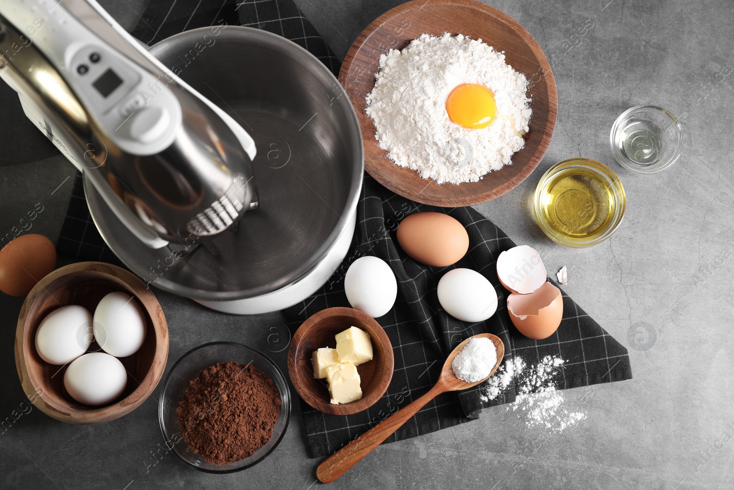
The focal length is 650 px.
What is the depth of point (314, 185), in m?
0.541
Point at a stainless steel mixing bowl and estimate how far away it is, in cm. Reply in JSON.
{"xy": [281, 166], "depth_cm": 54.3}
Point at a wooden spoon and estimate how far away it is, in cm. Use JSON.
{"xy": [400, 416], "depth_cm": 54.9}
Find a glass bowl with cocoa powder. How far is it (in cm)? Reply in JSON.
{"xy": [223, 408], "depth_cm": 51.9}
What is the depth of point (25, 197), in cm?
56.5
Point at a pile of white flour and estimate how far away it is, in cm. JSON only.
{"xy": [426, 110], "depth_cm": 54.2}
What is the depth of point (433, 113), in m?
0.544
